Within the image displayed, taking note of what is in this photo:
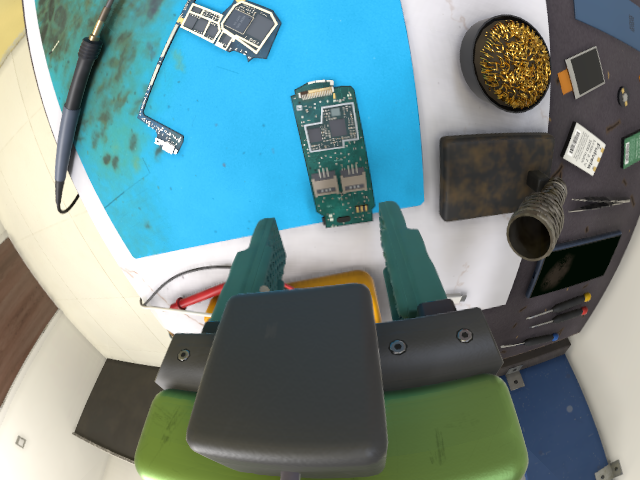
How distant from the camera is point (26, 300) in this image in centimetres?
133.3

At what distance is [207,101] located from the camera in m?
0.154

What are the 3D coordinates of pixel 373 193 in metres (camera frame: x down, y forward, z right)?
(-0.032, 0.188, 0.037)

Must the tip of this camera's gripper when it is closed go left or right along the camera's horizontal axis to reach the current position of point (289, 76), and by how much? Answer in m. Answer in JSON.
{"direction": "left", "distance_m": 0.023}

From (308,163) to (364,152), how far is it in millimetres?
37

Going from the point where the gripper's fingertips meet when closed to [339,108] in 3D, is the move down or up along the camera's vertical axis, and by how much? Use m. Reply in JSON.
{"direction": "up", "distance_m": 0.073}

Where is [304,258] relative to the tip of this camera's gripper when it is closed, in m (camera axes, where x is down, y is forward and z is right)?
(0.020, 0.069, -0.018)

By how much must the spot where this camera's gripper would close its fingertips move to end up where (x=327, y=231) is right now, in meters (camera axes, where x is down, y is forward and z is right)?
(-0.001, 0.054, 0.000)

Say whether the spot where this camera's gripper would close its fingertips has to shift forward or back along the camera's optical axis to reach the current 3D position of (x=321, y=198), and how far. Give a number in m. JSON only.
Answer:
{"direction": "forward", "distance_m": 0.034}

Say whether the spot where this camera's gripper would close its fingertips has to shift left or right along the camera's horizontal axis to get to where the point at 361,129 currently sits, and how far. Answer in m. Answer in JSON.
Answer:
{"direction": "right", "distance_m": 0.020}

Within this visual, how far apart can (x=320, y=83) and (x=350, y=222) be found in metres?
0.099

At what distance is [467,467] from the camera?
0.118 ft

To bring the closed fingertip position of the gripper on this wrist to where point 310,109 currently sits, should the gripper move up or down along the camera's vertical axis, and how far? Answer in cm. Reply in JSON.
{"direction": "up", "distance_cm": 7.3}

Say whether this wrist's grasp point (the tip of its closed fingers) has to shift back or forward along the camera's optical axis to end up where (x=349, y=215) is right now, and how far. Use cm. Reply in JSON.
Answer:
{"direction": "forward", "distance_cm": 4.1}

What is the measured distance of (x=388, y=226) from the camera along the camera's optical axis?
4.96 inches

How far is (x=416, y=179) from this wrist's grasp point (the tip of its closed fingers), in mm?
74

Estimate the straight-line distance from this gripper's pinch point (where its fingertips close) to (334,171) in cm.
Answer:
4.4

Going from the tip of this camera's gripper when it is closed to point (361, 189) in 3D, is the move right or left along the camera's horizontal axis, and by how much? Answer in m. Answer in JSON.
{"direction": "right", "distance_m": 0.022}

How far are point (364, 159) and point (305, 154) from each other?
0.125 ft

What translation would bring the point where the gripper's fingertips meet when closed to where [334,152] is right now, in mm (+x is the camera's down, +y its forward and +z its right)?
(-50, 14, 4)
